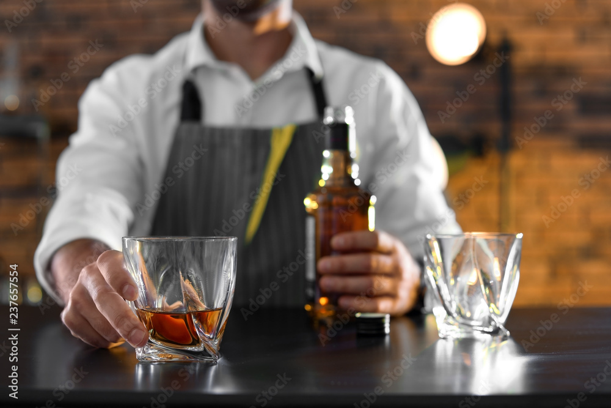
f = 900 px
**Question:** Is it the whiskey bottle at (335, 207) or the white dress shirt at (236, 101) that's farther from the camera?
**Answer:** white dress shirt

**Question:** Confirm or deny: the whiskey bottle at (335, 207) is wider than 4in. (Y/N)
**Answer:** N.

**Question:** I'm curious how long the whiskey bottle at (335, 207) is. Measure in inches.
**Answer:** 8.8

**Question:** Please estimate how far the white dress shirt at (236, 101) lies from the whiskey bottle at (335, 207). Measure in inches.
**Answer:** 17.0

